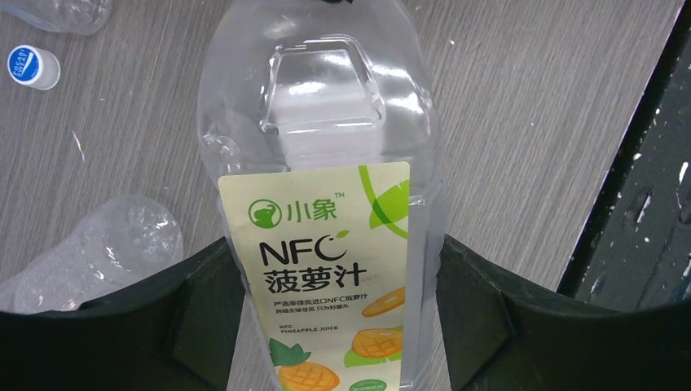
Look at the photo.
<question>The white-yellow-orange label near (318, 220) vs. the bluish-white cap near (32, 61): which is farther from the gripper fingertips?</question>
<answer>The bluish-white cap</answer>
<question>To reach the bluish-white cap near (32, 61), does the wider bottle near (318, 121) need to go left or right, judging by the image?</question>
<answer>Left</answer>
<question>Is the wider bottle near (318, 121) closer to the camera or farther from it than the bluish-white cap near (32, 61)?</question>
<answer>Closer</answer>
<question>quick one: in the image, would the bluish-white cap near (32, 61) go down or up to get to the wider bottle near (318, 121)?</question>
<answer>Down</answer>
